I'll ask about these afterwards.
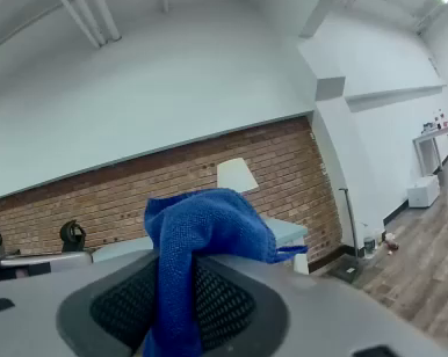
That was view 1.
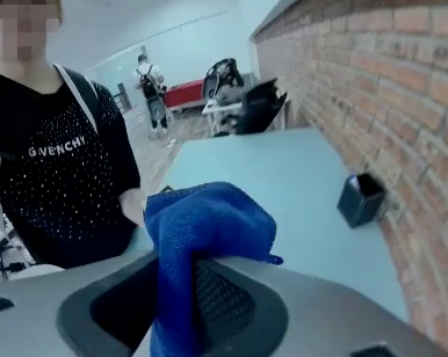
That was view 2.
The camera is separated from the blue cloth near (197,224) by 0.100m.
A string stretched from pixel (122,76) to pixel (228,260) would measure 4.334m.
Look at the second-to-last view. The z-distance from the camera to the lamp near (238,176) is 0.891m.
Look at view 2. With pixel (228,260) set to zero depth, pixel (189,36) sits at 2.990m.
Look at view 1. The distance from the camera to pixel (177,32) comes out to 1.451m.
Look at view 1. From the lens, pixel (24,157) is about 1.009m away.
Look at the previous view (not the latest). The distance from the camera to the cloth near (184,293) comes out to 0.092m.
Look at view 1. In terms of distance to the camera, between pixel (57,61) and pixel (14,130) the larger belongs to pixel (57,61).
